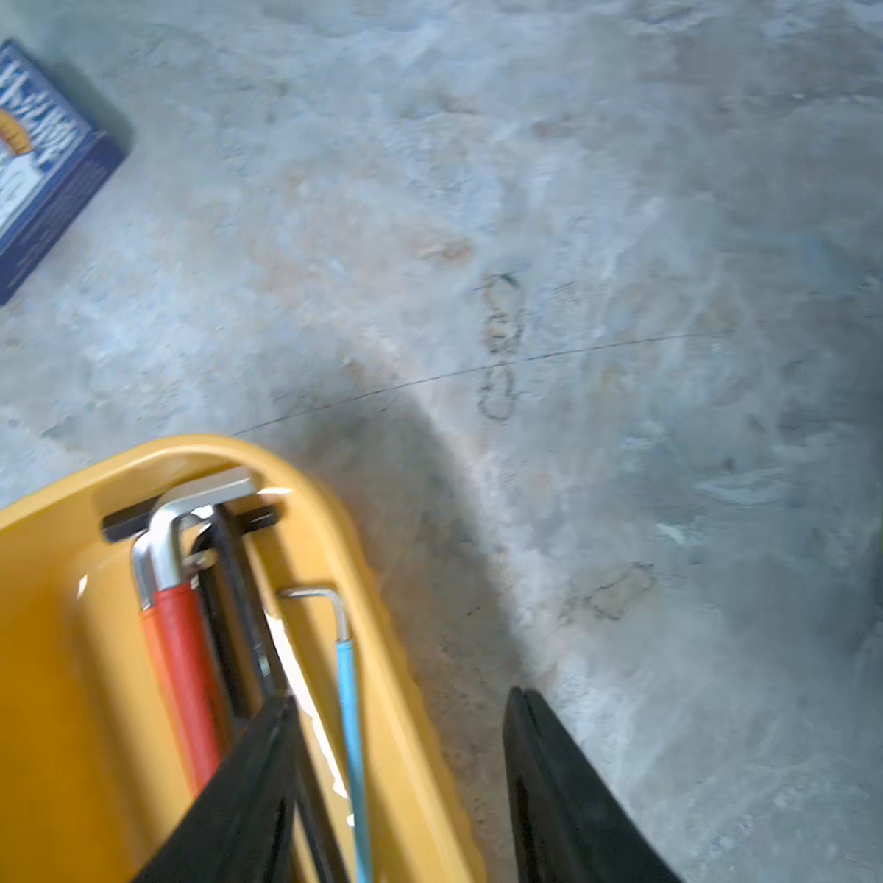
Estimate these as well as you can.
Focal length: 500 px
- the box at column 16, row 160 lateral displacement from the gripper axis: left by 15.7 centimeters
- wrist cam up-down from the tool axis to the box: up by 9.2 centimeters
